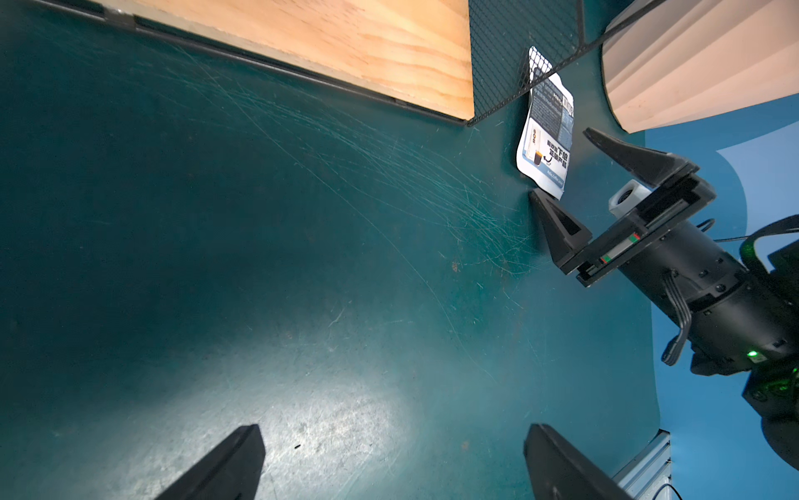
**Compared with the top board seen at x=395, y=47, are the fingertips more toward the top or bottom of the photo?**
The fingertips are nearer the bottom of the photo than the top board seen at x=395, y=47.

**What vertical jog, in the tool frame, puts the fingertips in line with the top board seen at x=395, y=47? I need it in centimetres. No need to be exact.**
It's 12 cm up in the gripper's frame.

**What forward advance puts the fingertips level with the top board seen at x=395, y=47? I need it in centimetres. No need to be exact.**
16 cm in the pointing direction.

